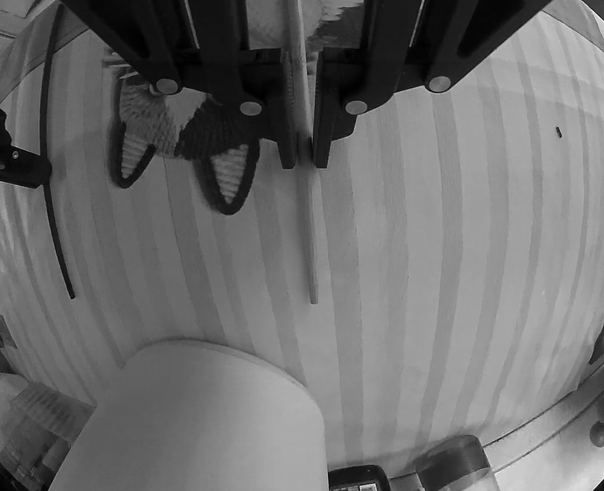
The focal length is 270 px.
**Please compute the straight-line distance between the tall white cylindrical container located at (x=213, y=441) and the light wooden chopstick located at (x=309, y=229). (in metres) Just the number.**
0.110

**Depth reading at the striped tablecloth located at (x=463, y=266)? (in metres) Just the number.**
0.141

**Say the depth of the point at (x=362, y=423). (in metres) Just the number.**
0.177

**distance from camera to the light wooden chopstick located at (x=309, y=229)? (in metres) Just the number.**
0.134

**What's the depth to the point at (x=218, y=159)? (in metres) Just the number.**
0.125

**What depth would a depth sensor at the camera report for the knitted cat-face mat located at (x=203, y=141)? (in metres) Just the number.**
0.123

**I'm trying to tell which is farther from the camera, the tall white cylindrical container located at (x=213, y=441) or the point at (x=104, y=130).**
point at (x=104, y=130)

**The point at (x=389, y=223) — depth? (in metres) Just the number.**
0.134

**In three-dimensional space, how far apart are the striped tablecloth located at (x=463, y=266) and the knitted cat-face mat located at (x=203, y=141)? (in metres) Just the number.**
0.161

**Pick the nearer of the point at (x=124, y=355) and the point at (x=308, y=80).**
point at (x=308, y=80)

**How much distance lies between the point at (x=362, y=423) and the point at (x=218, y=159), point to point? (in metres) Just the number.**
0.211

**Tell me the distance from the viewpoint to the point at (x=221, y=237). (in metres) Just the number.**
0.136

